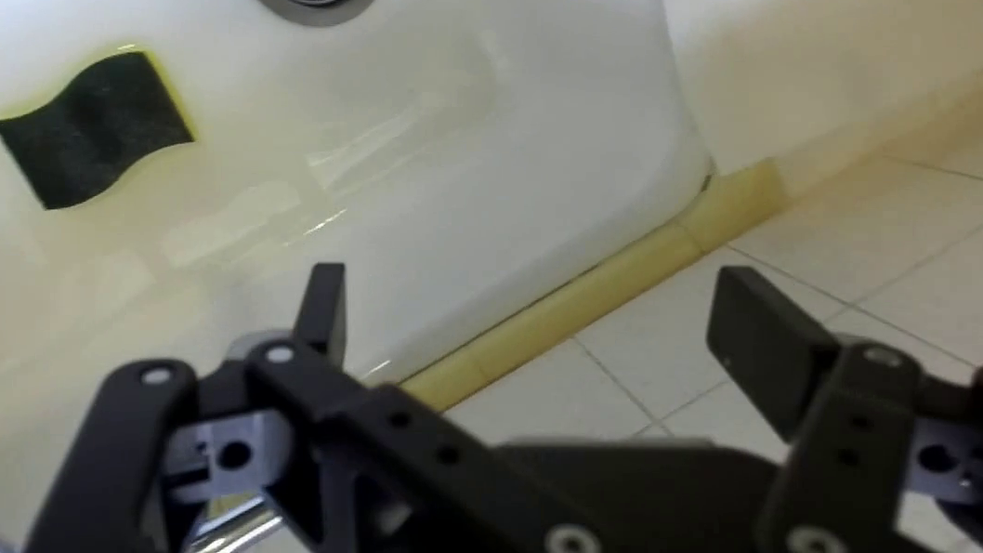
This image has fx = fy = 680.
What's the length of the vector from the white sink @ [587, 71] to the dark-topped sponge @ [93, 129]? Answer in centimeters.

34.0 centimeters

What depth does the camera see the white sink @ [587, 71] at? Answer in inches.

18.1 inches

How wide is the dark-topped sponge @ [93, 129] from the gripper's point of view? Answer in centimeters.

7.0 centimeters

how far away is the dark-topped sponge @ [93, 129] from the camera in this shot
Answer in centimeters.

46.9 centimeters

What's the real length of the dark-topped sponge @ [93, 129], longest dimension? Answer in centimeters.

11.3 centimeters

